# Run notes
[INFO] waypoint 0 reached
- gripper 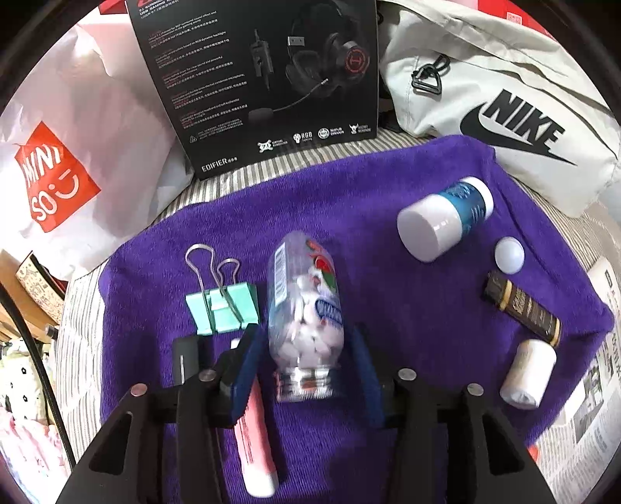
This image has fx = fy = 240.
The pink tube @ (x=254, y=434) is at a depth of 9.4 centimetres.
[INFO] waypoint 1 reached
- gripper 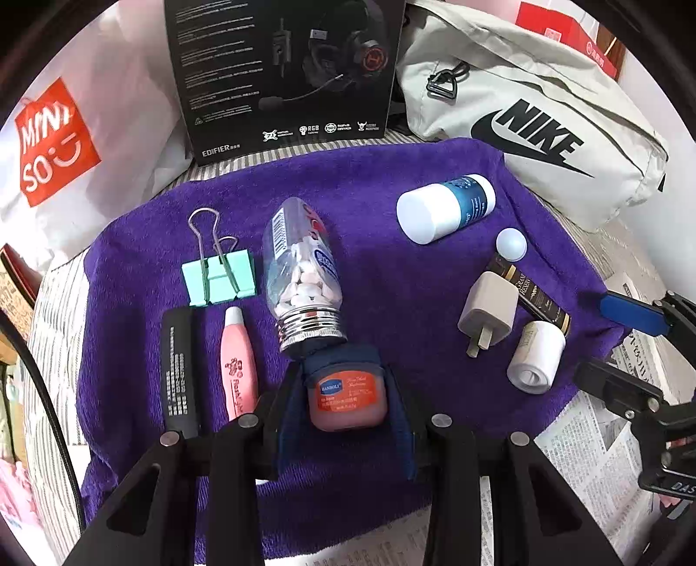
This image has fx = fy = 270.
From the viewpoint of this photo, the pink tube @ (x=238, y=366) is 11.5 centimetres away.
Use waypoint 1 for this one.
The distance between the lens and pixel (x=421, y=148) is 18.8 centimetres.
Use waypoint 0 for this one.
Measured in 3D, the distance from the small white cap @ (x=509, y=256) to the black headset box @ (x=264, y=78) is 23.9 centimetres.
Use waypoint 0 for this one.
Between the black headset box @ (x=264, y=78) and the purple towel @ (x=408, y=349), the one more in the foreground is the purple towel.
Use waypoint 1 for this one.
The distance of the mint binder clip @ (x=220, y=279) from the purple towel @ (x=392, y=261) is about 10.3 centimetres.
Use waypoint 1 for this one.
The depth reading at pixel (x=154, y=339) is 12.9 centimetres.
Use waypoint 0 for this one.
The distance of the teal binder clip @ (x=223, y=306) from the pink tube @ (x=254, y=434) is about 7.2 centimetres.
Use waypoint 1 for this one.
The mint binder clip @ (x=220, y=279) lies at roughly 13.8 centimetres from the camera.
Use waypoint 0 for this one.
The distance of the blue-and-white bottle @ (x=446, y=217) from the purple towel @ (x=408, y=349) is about 7.9 centimetres.
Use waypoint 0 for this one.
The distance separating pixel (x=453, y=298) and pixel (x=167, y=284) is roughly 19.4 centimetres.
